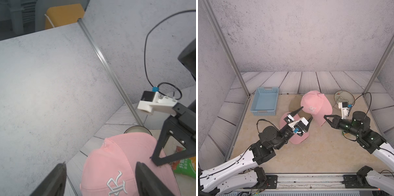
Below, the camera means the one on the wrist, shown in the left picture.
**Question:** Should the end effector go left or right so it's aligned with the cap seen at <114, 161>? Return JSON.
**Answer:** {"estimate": "right"}

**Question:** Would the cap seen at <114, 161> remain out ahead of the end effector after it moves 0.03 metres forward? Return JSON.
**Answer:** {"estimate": true}

